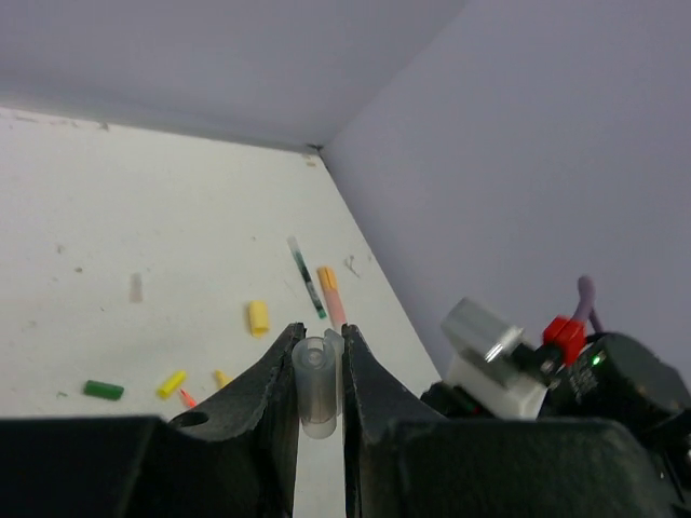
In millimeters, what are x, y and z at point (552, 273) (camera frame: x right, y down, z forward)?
(342, 19, 716)

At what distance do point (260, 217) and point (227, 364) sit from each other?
0.259 m

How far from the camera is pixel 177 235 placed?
0.528 meters

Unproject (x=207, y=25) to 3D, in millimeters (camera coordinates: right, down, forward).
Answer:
(-183, -300, 527)

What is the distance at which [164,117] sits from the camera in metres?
0.620

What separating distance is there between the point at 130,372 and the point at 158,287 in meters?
0.103

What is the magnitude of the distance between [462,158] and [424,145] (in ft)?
0.271

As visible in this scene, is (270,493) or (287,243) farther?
(287,243)

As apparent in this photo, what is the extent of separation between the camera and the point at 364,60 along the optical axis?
751 millimetres

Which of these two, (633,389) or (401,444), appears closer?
(401,444)

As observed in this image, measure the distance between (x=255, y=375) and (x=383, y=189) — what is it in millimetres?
814

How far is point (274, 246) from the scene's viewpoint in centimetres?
64.9

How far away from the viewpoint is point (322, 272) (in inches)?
27.01

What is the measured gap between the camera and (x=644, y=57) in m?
0.617

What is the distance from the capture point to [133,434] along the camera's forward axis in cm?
3.3

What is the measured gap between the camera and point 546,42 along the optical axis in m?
0.691

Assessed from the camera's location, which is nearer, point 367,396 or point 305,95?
point 367,396

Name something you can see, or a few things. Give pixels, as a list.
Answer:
- clear tubular plastic pen cap (315, 391)
